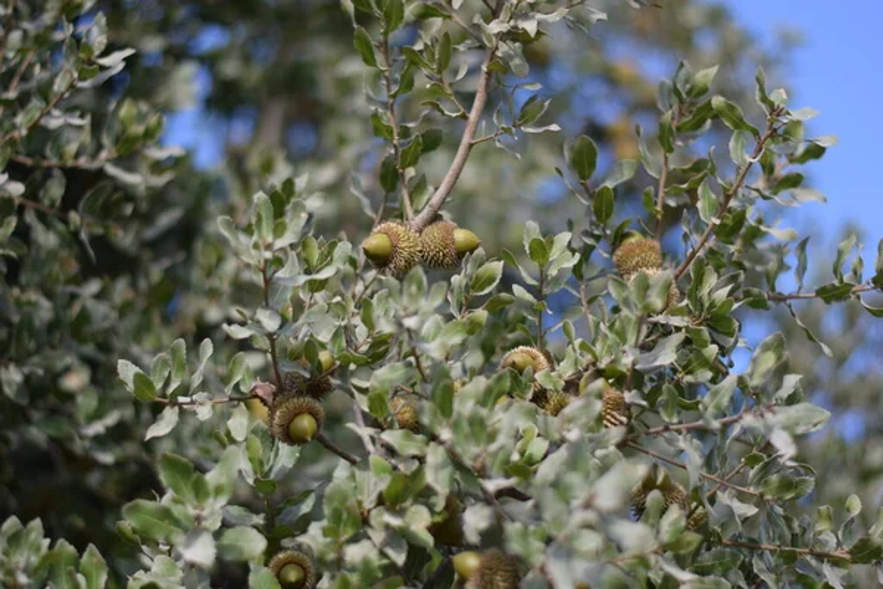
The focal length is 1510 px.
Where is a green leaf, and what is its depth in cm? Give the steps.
Location: (153, 520)
Edge pixels: (124, 505), (183, 536)
Apparent size = √((183 - 124)² + (536 - 505)²) = 67 px
Physical size ≈ 2.9 cm
Distance from the camera = focal length · physical size / apparent size = 1510 · 2.9 / 67 = 65.4 cm
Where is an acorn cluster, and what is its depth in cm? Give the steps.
Location: (418, 246)
Edge pixels: (362, 249), (480, 242)
Apparent size = √((480 - 362)² + (249 - 242)²) = 118 px
Physical size ≈ 6.2 cm
Distance from the camera = focal length · physical size / apparent size = 1510 · 6.2 / 118 = 79.3 cm
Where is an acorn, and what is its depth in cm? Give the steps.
Location: (446, 245)
Edge pixels: (421, 249), (479, 239)
Apparent size = √((479 - 421)² + (249 - 239)²) = 59 px
Physical size ≈ 3.1 cm
Distance from the camera = focal length · physical size / apparent size = 1510 · 3.1 / 59 = 79.3 cm
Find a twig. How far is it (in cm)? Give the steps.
Location: (459, 150)
Edge pixels: (418, 231), (495, 43)
Apparent size = √((495 - 418)² + (231 - 43)²) = 203 px
Physical size ≈ 10.8 cm
Distance from the camera = focal length · physical size / apparent size = 1510 · 10.8 / 203 = 80.3 cm
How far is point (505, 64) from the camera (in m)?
0.803
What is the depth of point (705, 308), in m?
0.762
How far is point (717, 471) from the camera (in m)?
0.742
